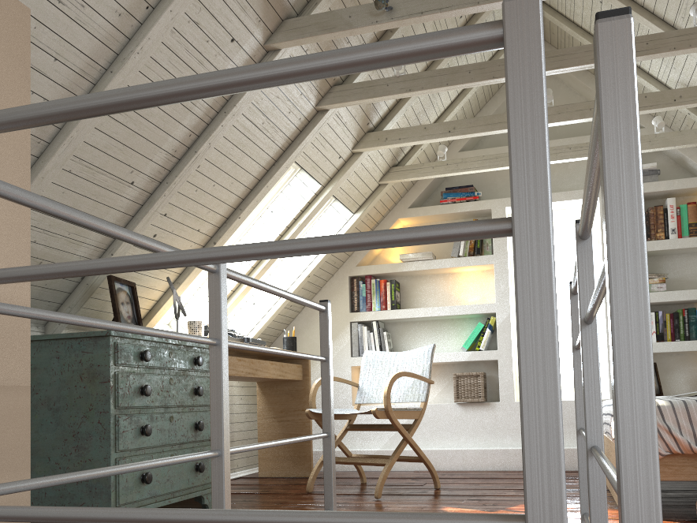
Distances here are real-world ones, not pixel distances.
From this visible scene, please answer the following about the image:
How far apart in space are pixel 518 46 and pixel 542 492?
0.37 metres

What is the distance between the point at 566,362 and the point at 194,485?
9.68 feet

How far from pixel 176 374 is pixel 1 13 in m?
1.52

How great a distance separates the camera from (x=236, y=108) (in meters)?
2.91

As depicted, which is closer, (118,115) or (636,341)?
(636,341)

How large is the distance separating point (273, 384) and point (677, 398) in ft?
8.44

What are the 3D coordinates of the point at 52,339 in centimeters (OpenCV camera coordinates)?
(-110, 29, 257)

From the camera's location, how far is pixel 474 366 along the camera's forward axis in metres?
4.86

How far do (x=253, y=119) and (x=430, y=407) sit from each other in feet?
8.06

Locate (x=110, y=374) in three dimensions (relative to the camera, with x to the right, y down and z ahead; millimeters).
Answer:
(-856, 405, 2471)

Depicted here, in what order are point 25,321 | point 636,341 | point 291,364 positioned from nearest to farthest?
point 636,341 → point 25,321 → point 291,364

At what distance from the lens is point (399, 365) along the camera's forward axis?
3922mm

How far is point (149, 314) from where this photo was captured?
353cm

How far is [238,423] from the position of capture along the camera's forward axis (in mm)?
4633

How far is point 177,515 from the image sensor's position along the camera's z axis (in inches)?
24.8

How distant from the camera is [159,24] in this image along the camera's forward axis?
234 centimetres

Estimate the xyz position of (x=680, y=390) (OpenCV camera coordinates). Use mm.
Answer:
(2170, 836, 4449)

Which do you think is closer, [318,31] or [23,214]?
[23,214]

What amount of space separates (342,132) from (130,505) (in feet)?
7.12

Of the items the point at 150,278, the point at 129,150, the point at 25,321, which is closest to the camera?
the point at 25,321

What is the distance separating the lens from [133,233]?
129 cm

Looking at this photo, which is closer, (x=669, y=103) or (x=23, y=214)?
(x=23, y=214)

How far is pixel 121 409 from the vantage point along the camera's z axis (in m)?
2.51
